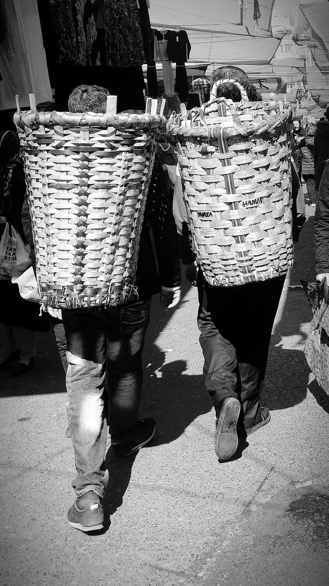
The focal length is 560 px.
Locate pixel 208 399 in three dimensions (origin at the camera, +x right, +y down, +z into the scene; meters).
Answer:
(0.31, 0.74, 3.92)

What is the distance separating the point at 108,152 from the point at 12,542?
6.04ft

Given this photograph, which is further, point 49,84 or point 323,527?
point 49,84

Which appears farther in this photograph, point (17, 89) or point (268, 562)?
point (17, 89)

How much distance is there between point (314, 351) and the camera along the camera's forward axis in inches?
139

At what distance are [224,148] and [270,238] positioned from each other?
0.45m

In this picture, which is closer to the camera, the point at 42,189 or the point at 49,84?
the point at 42,189

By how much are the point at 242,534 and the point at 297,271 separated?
5193mm

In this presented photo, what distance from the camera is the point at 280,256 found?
2526mm

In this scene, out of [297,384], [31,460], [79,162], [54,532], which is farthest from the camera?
[297,384]

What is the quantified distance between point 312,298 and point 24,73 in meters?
3.19

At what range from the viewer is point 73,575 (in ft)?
7.72

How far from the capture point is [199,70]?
38.8 feet

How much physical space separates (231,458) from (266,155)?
5.55 ft

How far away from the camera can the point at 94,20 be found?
5.62 meters

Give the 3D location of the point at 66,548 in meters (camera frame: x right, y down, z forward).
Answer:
(-0.45, 1.16, 2.53)

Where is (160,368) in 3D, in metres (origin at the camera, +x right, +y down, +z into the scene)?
(-0.03, 0.62, 4.56)

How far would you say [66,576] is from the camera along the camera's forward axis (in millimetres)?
2347

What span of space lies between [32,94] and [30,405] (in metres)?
2.42

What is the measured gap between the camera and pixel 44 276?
238 cm

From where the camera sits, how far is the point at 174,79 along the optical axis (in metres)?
8.30

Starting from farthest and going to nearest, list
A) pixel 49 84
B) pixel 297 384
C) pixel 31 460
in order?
1. pixel 49 84
2. pixel 297 384
3. pixel 31 460

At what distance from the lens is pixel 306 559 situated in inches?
91.5
